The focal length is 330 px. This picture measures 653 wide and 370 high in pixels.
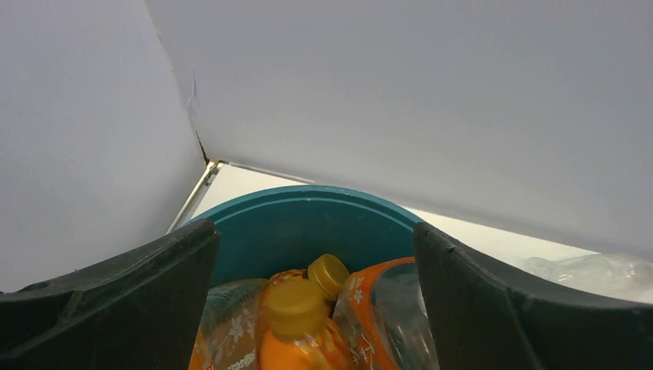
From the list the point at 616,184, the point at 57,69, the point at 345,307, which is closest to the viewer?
the point at 345,307

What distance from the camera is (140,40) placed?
41.5 cm

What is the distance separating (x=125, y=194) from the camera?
0.45 metres

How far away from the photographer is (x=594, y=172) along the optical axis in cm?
42.4

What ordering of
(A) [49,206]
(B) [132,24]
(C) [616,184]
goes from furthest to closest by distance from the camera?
1. (C) [616,184]
2. (B) [132,24]
3. (A) [49,206]

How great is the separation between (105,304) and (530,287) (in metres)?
0.10

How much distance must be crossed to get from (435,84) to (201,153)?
431 mm

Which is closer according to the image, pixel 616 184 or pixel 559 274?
pixel 616 184

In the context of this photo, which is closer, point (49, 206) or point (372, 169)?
point (49, 206)

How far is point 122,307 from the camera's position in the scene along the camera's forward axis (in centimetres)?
8.0

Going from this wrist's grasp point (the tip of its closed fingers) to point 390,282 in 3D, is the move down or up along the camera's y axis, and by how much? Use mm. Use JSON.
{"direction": "down", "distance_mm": 40}

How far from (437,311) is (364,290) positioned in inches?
3.89

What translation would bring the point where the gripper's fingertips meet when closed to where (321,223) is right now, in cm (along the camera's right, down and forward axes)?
(0.3, 1.1, 12.1)

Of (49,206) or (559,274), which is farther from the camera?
(559,274)

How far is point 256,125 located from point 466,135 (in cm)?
31.0

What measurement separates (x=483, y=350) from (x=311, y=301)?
0.17 meters

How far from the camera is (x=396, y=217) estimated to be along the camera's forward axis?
0.25 m

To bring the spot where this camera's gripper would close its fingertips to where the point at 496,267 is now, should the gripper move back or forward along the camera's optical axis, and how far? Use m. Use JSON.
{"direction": "back", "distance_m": 0.058}

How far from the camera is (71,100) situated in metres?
0.34

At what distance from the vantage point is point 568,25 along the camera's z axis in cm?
30.6

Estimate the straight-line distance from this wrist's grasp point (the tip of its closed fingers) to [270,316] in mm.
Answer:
114

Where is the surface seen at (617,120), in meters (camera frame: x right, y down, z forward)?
(0.324, -0.076, 0.364)

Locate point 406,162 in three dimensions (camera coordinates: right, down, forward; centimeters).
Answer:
(12.3, -4.1, 50.4)

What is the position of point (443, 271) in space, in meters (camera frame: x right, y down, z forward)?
(0.040, 0.027, 0.110)

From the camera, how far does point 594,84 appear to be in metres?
0.34

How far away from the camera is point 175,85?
0.50m

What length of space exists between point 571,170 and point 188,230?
0.49m
